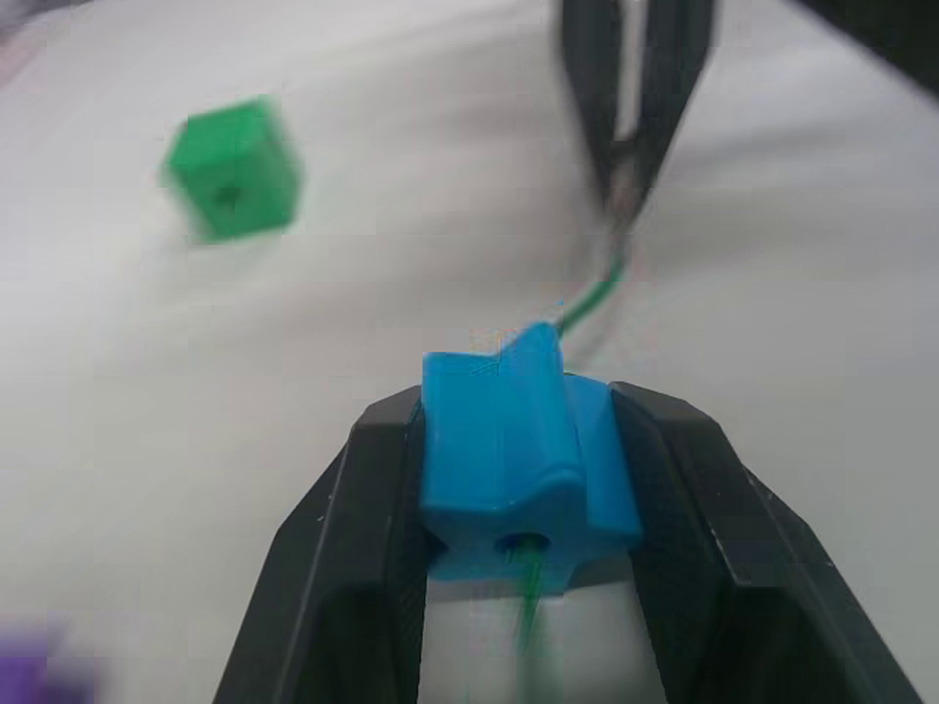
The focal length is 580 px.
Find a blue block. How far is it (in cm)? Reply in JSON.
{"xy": [514, 455], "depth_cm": 7.6}
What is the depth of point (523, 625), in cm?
8.8
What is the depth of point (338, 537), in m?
0.06
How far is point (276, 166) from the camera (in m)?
0.17
